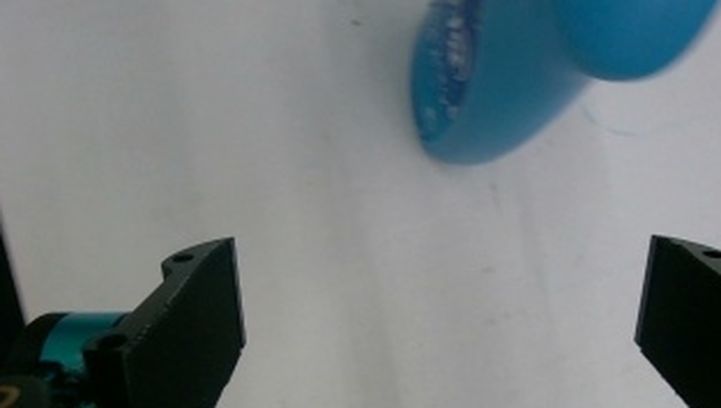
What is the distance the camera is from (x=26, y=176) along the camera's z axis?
0.24 m

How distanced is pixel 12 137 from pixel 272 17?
0.445 feet

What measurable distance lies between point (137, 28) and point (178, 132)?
0.180ft

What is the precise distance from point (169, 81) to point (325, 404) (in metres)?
0.18

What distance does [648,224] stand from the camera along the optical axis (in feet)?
0.91

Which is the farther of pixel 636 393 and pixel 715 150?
pixel 715 150

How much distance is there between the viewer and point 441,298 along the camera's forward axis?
0.841 feet

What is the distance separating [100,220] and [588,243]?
0.25 meters

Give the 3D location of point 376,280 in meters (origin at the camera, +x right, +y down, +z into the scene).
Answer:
(0.009, 0.039, 0.254)

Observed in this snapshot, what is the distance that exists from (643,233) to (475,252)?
0.10 m

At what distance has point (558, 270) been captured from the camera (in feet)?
0.87

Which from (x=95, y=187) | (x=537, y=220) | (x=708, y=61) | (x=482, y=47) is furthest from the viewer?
(x=708, y=61)

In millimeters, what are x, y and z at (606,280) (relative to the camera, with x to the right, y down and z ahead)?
(137, 42, 268)

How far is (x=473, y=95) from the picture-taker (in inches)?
7.32

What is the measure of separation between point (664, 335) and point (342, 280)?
176 millimetres

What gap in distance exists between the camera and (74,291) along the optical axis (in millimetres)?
238

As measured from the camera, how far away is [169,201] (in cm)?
24.7

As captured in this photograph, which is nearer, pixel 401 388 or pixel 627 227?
pixel 401 388

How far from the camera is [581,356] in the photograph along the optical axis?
26.1 cm

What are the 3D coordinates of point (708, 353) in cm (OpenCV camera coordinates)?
(5.6, 2.4, 7.6)

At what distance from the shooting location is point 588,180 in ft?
0.90

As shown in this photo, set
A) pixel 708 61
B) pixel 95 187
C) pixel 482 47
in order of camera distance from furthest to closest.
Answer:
pixel 708 61
pixel 95 187
pixel 482 47
